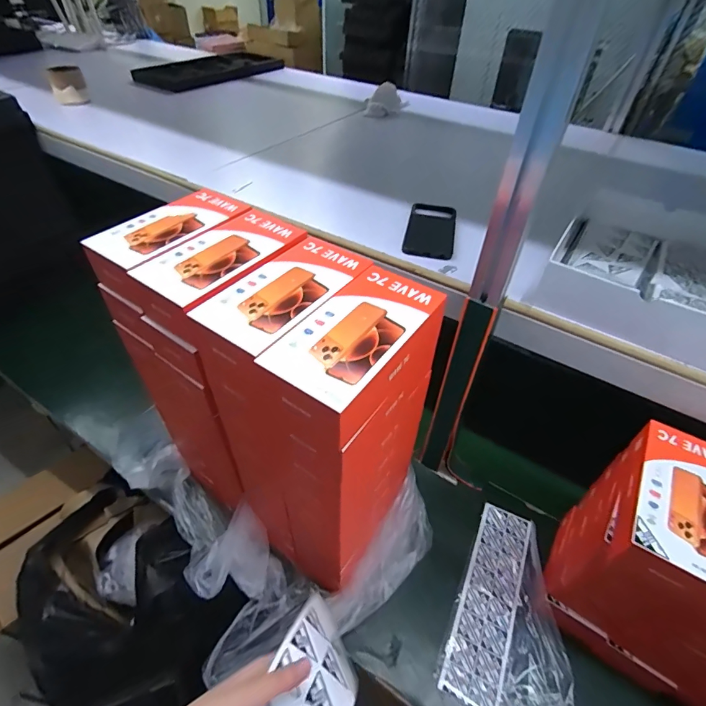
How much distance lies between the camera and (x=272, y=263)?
17.48 inches

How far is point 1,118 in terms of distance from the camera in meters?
0.94

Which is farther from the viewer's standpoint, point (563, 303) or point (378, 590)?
point (378, 590)

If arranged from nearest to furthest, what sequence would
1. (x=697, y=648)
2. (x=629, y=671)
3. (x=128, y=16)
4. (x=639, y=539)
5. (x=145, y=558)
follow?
(x=639, y=539)
(x=697, y=648)
(x=629, y=671)
(x=145, y=558)
(x=128, y=16)

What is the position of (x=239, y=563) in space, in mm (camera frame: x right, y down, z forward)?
(-178, 329, 642)

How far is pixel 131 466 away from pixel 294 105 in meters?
1.28

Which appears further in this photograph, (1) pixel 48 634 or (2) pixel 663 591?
(1) pixel 48 634

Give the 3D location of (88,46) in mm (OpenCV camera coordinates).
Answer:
(-1068, -1239, 1655)

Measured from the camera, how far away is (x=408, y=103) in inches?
48.69

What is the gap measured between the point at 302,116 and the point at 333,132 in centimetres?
37.6

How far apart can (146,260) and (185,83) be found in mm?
1208

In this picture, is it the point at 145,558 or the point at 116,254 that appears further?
the point at 145,558

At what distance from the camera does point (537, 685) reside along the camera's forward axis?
59.5 centimetres

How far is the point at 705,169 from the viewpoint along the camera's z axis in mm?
955

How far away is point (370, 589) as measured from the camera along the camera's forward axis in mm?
655

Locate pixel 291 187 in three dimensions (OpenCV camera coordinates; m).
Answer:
(-0.124, -0.333, 0.821)

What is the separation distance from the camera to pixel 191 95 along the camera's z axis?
1.33m

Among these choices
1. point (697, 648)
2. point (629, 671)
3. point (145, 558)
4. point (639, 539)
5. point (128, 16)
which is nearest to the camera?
point (639, 539)

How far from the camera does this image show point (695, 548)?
0.41 metres

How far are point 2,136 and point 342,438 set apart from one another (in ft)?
3.79

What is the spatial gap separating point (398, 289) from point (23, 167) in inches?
42.08

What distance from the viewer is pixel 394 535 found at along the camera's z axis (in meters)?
0.66

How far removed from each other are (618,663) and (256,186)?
1006 mm
